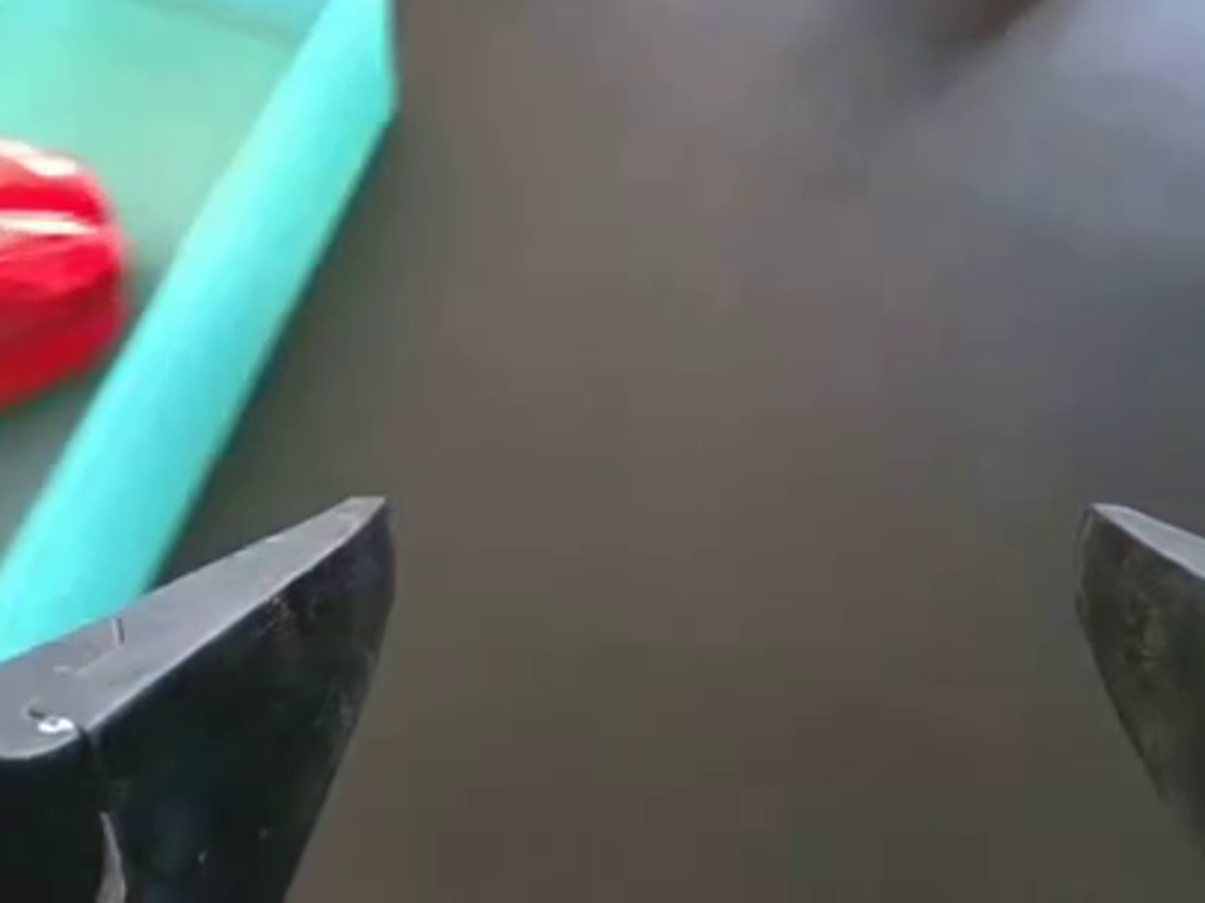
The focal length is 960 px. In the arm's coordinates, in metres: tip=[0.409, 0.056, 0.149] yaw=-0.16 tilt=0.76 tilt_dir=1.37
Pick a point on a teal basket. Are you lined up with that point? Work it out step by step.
Teal basket: pixel (143, 430)
Going straight down, the gripper lands at: (677, 688)
Error right in the picture: about -0.126 m
Error up in the picture: about 0.052 m
Picture right, in the arm's axes = (cos(yaw), sin(yaw)) = (cos(-0.16), sin(-0.16)) = (0.987, -0.159)
Picture up, in the arm's axes = (-sin(yaw), cos(yaw)) = (0.159, 0.987)
Move = error right * picture right + error up * picture up = -0.126 * (0.987, -0.159) + 0.052 * (0.159, 0.987) = (-0.116, 0.071) m
Target = tip + move = (0.409, 0.056) + (-0.116, 0.071) = (0.293, 0.127) m
Length of the move = sqrt((-0.116)^2 + 0.071^2) = 0.136 m
Lined up (within 0.02 m)? 0.136 >= 0.02, so no
